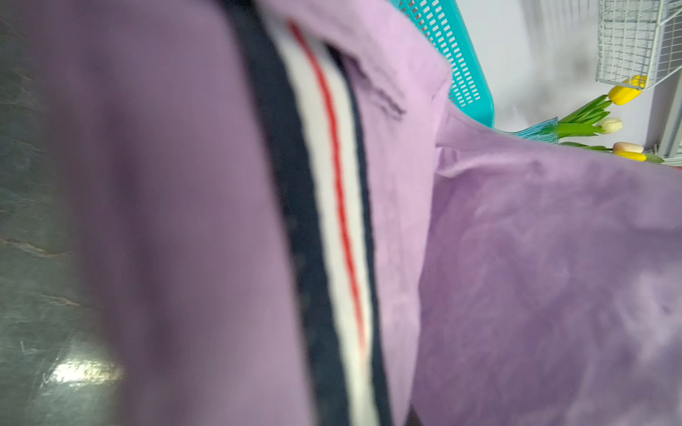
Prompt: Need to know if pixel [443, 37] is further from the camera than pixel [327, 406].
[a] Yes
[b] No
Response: [a]

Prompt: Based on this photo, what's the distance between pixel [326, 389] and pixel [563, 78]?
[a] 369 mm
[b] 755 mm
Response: [b]

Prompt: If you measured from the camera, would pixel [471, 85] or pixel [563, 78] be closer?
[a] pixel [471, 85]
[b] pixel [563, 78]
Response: [a]

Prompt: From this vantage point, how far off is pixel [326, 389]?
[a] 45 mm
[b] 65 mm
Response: [b]

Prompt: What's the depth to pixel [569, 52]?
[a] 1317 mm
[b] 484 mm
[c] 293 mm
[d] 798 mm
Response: [b]

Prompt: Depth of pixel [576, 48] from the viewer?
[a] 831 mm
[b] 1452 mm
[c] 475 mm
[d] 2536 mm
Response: [c]

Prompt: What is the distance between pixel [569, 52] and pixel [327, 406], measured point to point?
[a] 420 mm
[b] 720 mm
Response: [b]

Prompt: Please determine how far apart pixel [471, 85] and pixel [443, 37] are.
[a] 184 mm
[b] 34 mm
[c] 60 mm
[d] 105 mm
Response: [d]

